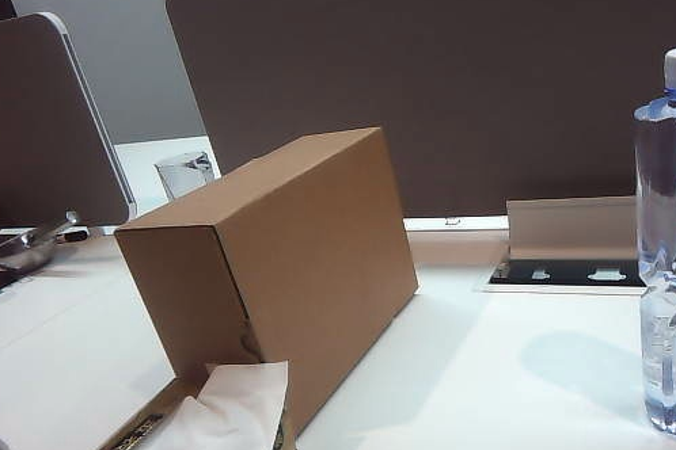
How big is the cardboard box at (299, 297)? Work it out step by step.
Actual span ≈ 19.2 cm
Edge pixels: (239, 168), (340, 384)
Span in pixels = √((340 - 239)² + (384 - 168)²) = 238 px
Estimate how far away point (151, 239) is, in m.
0.409
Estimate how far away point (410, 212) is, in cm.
76.6
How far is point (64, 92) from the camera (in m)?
0.874
